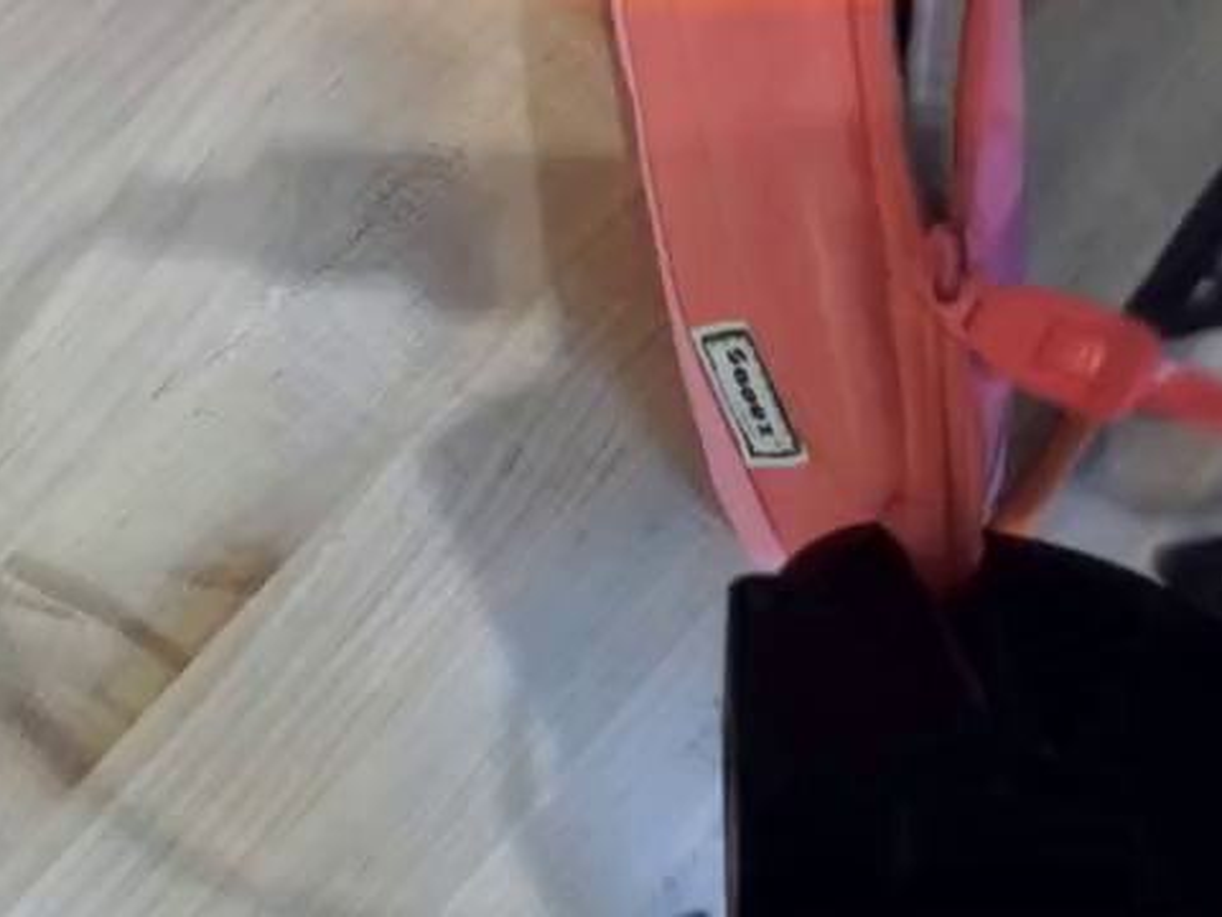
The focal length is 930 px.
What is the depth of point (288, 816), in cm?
23.7
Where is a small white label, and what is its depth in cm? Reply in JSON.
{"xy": [772, 447], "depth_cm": 19.4}
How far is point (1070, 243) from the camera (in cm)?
27.2
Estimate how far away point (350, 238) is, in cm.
22.3
